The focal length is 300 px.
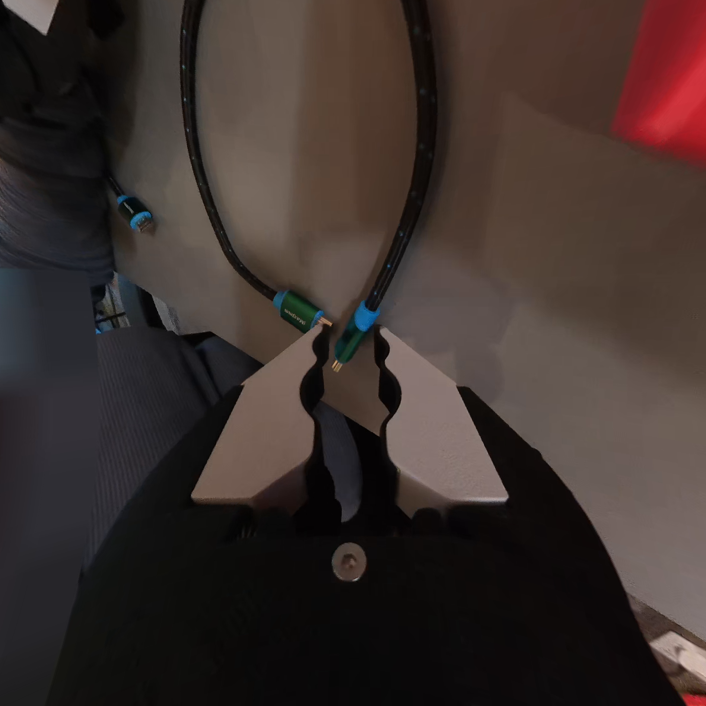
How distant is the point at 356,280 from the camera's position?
152 millimetres

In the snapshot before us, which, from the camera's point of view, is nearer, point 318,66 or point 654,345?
point 654,345

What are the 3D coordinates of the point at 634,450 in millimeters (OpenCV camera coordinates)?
(99, 34, 106)

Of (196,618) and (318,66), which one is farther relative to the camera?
(318,66)

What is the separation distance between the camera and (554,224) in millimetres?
93

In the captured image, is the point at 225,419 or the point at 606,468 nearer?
the point at 225,419

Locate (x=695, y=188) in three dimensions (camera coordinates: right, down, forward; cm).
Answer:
(8.4, -4.0, 7.4)

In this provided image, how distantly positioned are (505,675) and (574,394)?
0.098m

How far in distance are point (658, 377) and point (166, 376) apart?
14.14 inches

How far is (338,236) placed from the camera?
14.7 centimetres

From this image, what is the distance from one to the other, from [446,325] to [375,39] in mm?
104

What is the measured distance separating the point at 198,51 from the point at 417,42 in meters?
0.132

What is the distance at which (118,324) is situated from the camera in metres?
1.365

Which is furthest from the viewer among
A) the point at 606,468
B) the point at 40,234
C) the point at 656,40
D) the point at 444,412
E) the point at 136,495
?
the point at 40,234

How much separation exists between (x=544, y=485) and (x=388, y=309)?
9.9cm

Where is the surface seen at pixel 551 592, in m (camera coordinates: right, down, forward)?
(0.031, 0.037, 0.046)

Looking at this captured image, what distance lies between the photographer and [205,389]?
12.56 inches

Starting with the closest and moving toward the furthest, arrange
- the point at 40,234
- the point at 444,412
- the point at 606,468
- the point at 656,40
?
1. the point at 656,40
2. the point at 444,412
3. the point at 606,468
4. the point at 40,234

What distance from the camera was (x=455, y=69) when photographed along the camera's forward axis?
9.3 cm

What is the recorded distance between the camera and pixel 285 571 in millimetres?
49

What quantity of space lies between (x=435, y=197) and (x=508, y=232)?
3.0 cm

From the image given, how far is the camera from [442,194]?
110 millimetres

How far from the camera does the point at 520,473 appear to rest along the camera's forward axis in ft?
0.224
